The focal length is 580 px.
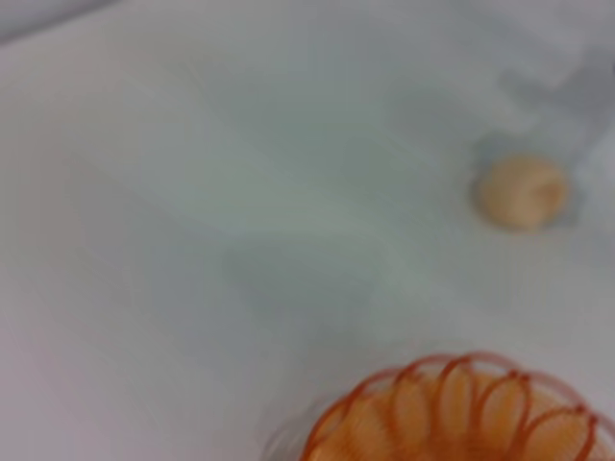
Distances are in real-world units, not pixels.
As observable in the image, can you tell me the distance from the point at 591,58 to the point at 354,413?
0.547 m

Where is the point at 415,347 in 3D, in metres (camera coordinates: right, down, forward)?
(0.069, 0.069, 0.355)

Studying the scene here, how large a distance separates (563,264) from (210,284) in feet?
0.858

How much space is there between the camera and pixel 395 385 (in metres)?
0.293

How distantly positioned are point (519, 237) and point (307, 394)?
0.715 ft

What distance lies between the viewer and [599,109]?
0.587 meters

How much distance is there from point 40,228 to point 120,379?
0.107 metres

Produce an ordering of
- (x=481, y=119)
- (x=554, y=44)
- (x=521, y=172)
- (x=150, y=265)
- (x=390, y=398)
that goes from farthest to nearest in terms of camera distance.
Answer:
(x=554, y=44) > (x=481, y=119) > (x=521, y=172) > (x=150, y=265) > (x=390, y=398)

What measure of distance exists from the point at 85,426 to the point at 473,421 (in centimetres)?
19.3

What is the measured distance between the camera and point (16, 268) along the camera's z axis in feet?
1.059

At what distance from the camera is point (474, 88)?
553mm

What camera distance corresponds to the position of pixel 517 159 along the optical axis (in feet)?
1.420

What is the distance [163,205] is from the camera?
37.5 cm

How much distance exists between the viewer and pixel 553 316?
0.401m

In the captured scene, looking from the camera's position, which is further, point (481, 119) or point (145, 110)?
point (481, 119)

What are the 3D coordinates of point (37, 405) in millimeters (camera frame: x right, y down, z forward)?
(-125, 82, 281)

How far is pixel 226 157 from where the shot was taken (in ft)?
1.365

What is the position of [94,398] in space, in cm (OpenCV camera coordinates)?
(-10.1, 8.1, 29.0)

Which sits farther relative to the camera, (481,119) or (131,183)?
(481,119)

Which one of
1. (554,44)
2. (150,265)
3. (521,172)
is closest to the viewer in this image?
(150,265)

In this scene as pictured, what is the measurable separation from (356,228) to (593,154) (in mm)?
270

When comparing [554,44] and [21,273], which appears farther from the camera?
[554,44]

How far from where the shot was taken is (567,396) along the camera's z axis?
36.2 centimetres
